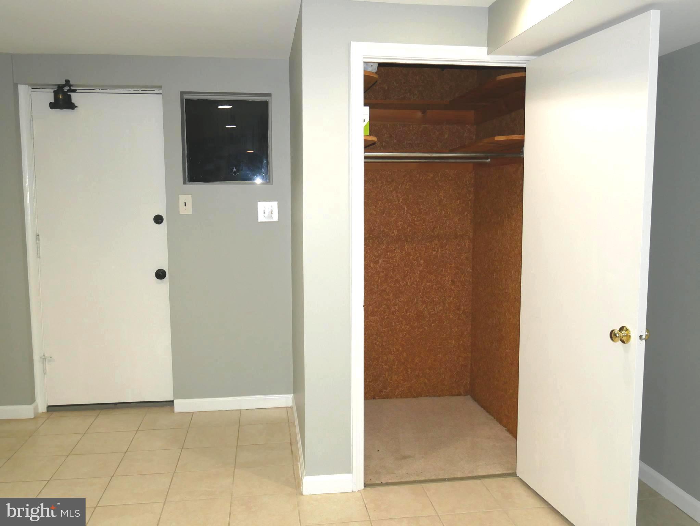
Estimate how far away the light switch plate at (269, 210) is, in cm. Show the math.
Opposite edges: (257, 211), (278, 211)
True span ≈ 13.4 cm
Span in pixels = 278 − 257 = 21 px
Focal length ≈ 610 px
Depth = focal length × true span / span in pixels = 610 × 13.4 / 21 = 389.2 cm
